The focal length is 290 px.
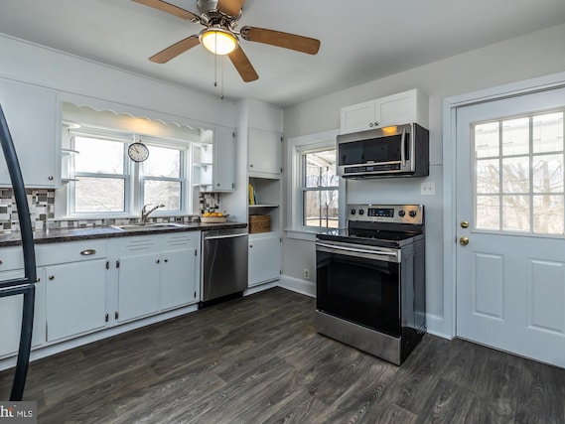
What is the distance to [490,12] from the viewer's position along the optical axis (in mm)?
1932

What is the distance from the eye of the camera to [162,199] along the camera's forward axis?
3606mm

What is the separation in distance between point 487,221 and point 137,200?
3.53 metres

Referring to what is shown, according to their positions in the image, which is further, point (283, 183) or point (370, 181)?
point (283, 183)

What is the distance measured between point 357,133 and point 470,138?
94 centimetres

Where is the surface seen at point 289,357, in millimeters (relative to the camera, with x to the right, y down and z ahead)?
(55, 1128, 2248)

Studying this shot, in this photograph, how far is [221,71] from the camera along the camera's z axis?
287cm

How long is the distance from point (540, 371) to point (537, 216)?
1111 mm

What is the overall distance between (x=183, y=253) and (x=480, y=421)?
105 inches

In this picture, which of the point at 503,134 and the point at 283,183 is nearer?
the point at 503,134

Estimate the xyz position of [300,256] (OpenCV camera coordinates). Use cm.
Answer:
(24, 59, 381)

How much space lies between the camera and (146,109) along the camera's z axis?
3045 millimetres

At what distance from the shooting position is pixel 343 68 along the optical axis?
2.77 m

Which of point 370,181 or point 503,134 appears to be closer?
point 503,134

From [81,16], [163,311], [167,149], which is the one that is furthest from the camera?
[167,149]

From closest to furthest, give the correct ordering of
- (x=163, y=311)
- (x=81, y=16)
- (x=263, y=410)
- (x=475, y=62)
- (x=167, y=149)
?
(x=263, y=410) < (x=81, y=16) < (x=475, y=62) < (x=163, y=311) < (x=167, y=149)

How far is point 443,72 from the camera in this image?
2588 mm

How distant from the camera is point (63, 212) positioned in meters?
2.84

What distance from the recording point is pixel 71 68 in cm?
260

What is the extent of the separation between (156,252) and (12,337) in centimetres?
113

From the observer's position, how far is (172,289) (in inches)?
116

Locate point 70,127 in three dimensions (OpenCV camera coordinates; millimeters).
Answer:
(-2102, -836, 2903)

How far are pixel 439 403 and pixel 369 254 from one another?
101 centimetres
